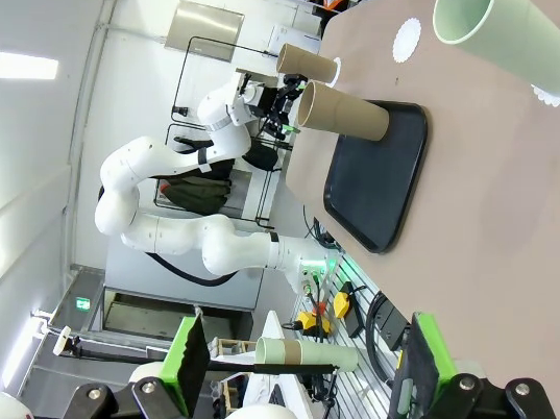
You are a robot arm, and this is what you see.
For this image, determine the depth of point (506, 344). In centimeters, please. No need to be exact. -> 34 centimeters
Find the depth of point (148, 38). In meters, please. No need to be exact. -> 4.04 meters
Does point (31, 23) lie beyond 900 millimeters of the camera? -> Yes
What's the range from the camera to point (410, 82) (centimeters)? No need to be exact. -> 63 centimeters
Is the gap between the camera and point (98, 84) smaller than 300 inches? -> Yes
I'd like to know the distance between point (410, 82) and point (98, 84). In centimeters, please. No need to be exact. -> 443 centimeters
